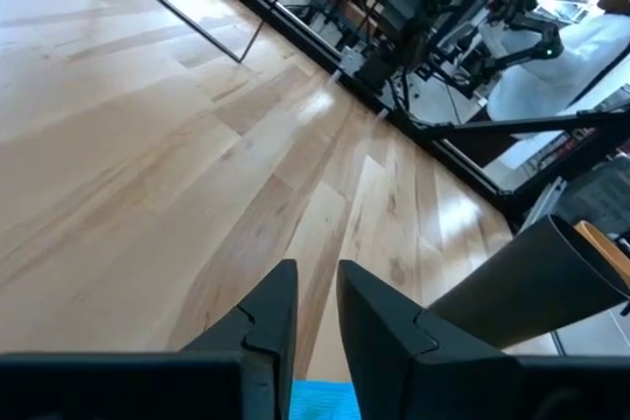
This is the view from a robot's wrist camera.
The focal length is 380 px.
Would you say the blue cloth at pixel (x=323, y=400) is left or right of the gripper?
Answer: right
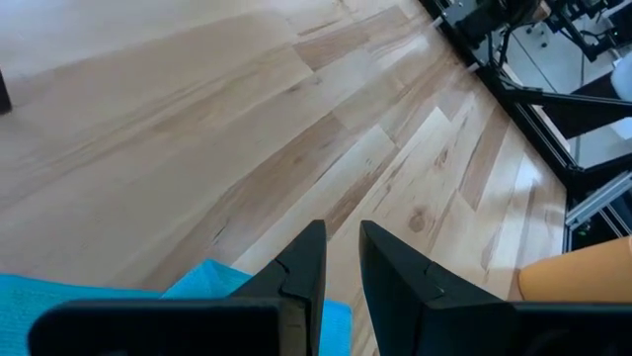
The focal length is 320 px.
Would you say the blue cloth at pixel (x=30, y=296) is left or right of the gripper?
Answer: left
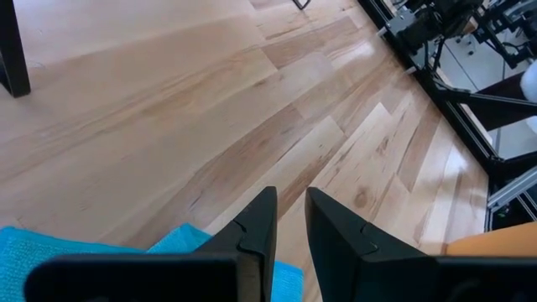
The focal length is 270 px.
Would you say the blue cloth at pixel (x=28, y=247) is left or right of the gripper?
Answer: left
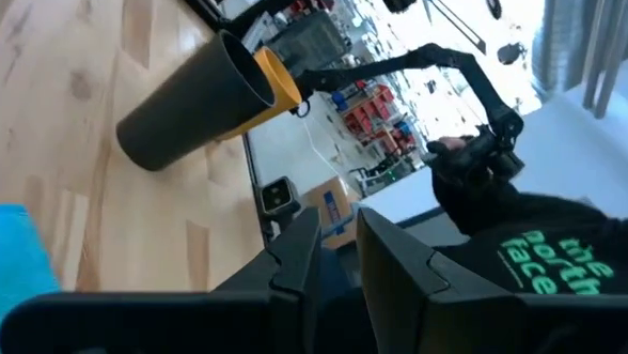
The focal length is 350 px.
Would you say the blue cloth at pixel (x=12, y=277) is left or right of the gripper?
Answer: left
